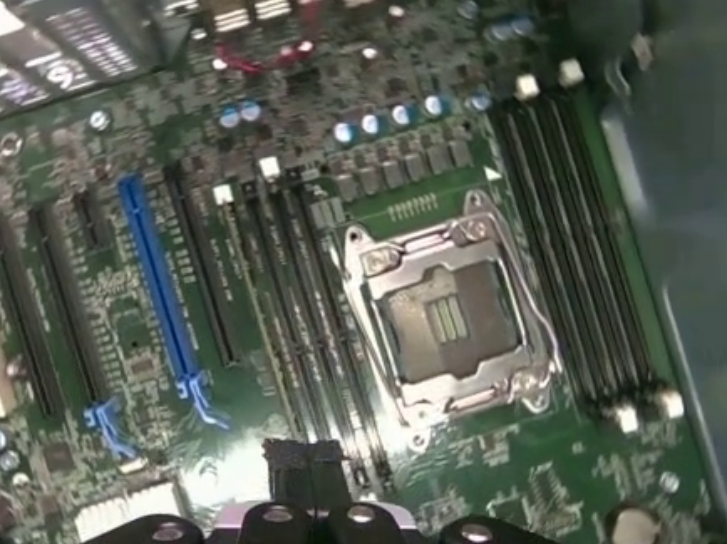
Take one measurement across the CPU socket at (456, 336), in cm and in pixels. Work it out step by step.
Physical size: about 8.3 cm
Opposite edges: (426, 228), (477, 411)
Apparent size = sqrt((477 - 426)^2 + (411 - 228)^2) = 190 px
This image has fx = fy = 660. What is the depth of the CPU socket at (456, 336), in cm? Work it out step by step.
Depth = focal length * physical size / apparent size = 660 * 8.3 / 190 = 28.8 cm
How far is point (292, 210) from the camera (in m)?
0.292
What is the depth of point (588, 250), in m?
0.290
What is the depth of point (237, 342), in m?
0.288
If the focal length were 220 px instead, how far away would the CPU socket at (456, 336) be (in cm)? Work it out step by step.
Depth = focal length * physical size / apparent size = 220 * 8.3 / 190 = 9.6 cm
